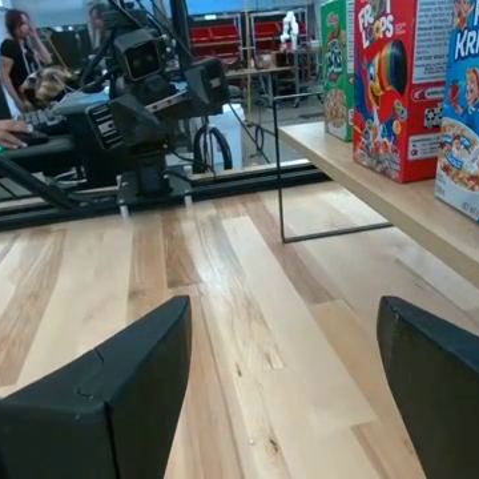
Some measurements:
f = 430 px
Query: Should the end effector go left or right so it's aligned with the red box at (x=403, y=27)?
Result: right
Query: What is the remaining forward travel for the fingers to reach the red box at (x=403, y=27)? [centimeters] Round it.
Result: 21
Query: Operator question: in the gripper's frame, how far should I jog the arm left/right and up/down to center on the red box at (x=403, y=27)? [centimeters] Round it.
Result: 9 right and 9 up
